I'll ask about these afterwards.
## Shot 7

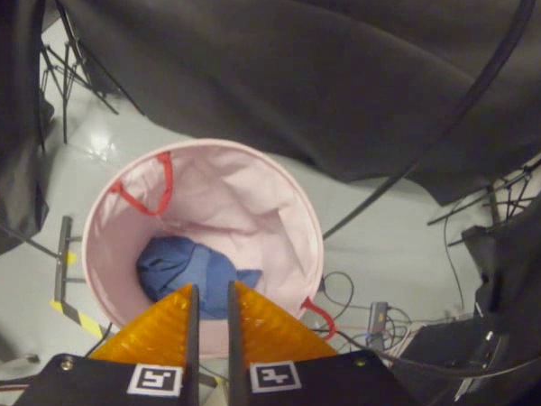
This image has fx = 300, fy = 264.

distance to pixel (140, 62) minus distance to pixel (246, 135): -218 millimetres
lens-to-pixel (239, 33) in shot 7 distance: 569 millimetres
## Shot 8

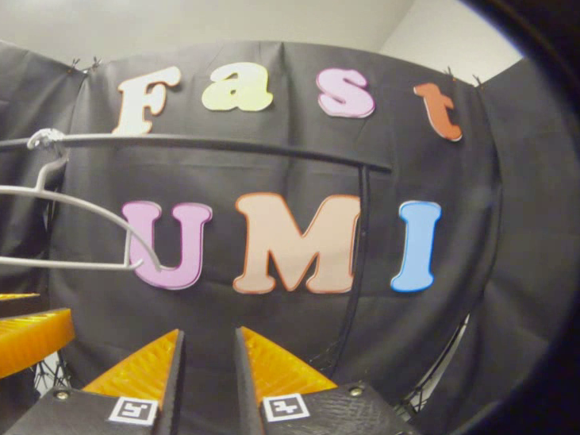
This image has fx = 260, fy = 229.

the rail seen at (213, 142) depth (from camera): 306 millimetres
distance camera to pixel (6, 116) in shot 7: 546 millimetres
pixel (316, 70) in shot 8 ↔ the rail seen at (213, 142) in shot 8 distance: 753 millimetres
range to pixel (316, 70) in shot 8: 809 millimetres
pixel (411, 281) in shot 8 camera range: 749 millimetres
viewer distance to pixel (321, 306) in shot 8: 743 millimetres
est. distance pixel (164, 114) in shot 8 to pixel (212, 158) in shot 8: 296 millimetres
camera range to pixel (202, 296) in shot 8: 714 millimetres
